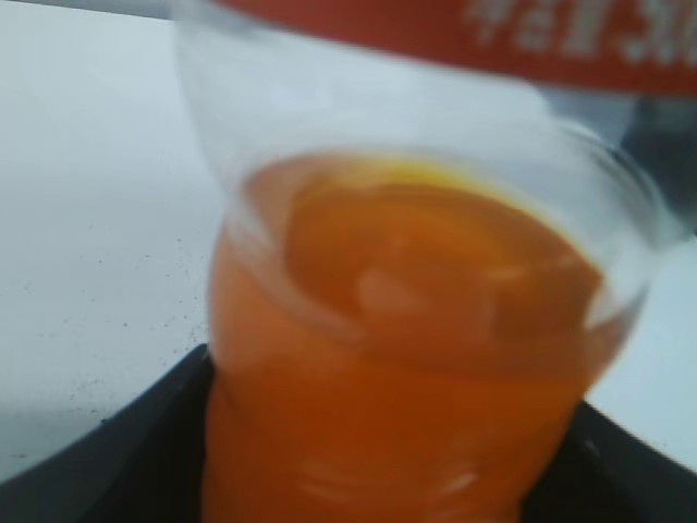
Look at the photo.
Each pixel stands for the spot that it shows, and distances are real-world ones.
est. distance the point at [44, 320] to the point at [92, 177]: 8.9cm
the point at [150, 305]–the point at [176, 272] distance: 1.8cm
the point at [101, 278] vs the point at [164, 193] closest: The point at [101, 278]
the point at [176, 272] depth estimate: 19.0cm
